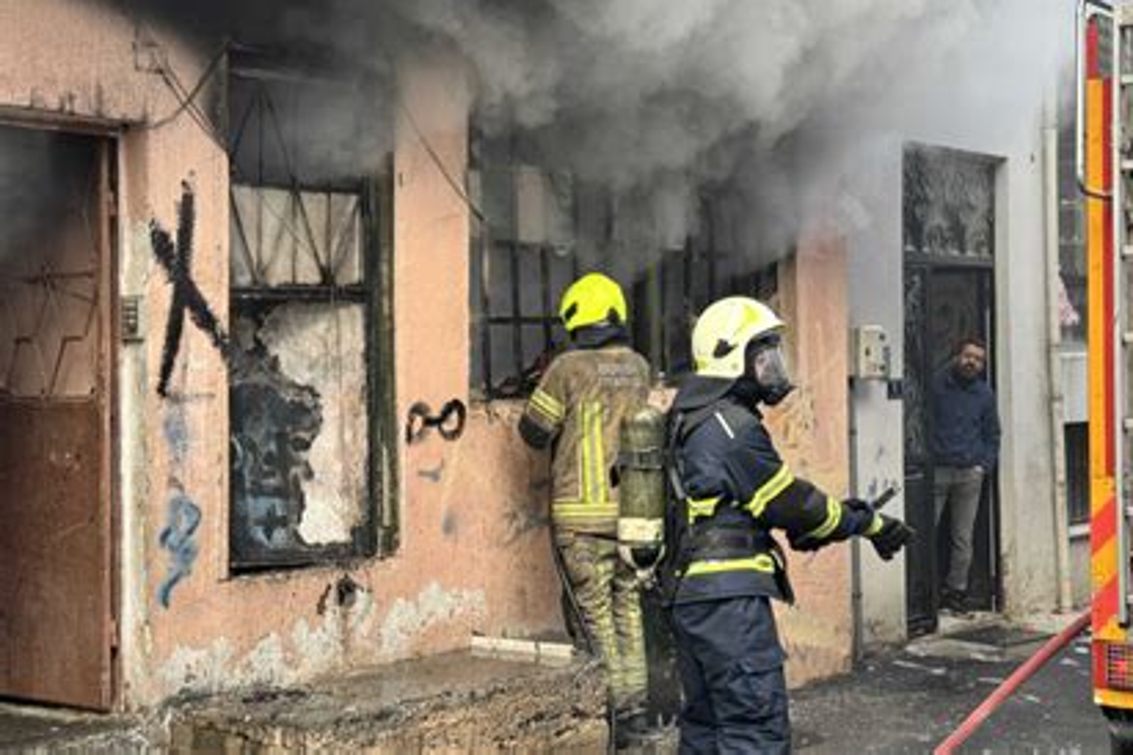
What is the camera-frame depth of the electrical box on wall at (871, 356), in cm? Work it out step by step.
Edges: (871, 324), (871, 380)
Real span across the view ~ 30.5 cm
Apparent span = 380 - 324 = 56 px
Focal length ~ 1790 px
Distance from the camera = focal length * real span / apparent span = 1790 * 30.5 / 56 = 974.9 cm
